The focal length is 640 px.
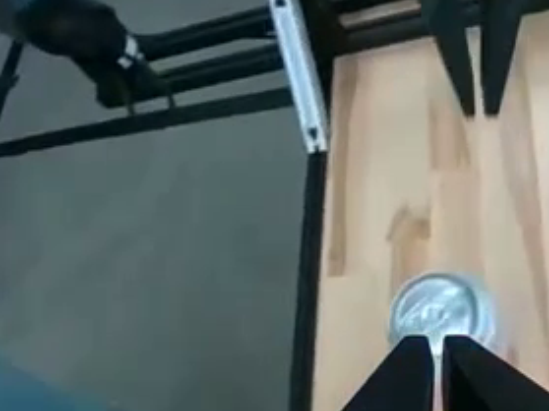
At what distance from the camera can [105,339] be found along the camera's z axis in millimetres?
1755

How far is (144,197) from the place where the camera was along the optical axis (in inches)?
76.43

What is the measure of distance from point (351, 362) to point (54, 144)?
1943 mm

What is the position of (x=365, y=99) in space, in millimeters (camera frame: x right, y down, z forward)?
(88, -101, 617)

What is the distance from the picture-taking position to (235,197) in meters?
1.777

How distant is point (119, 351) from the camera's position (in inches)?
67.51

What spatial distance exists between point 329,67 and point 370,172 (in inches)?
5.41

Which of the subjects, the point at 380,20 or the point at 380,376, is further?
the point at 380,20

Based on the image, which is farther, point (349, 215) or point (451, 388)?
point (349, 215)

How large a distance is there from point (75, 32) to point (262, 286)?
3.234 feet

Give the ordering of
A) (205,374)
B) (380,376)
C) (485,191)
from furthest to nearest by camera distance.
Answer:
(205,374) > (485,191) > (380,376)

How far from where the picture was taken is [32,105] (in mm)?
2418

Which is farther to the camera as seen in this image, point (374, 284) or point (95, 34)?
point (95, 34)

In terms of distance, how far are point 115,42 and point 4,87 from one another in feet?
6.630

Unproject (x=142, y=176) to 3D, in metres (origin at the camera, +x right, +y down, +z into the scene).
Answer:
(-0.375, -0.082, 1.992)

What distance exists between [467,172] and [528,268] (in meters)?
0.104

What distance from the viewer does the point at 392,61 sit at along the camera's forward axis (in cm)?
62.4

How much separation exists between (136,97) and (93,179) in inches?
55.03

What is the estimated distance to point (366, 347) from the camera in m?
0.497

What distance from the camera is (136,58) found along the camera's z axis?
73.4cm

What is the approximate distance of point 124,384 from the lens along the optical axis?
165.2 centimetres

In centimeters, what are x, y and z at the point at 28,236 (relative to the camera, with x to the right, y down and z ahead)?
(-73.2, 10.2, 209.8)

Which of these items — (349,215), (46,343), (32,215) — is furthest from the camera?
(32,215)
